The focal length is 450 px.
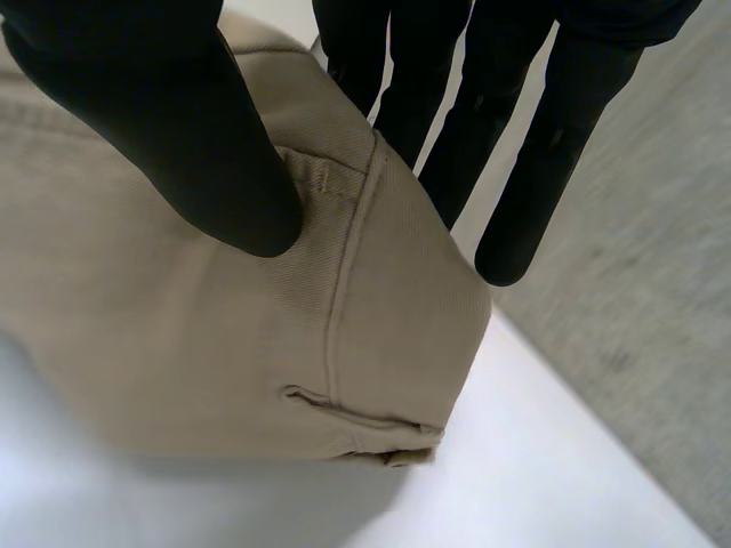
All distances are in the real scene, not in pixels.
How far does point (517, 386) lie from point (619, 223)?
0.239 metres

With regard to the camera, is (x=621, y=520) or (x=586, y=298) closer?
(x=621, y=520)

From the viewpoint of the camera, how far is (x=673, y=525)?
0.481m

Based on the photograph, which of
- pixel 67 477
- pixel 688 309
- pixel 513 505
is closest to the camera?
pixel 67 477

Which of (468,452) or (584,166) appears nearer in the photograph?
(468,452)

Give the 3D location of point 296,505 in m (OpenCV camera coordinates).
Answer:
(-0.048, 0.173, 0.329)

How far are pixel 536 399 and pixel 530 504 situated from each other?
5.55 inches

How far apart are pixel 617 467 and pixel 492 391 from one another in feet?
0.551

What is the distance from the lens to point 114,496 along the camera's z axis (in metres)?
0.285

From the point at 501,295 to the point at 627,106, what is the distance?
0.288 m

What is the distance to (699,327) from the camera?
1.645ft

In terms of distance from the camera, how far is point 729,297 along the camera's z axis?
19.13 inches

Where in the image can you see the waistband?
(299, 105)

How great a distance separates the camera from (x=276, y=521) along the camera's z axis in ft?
1.039

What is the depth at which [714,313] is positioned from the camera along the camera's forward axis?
1.620 ft

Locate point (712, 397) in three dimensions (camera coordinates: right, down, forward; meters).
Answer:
(0.387, 0.141, 0.491)

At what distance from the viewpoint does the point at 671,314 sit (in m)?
0.519

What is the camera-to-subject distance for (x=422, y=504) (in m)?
0.381
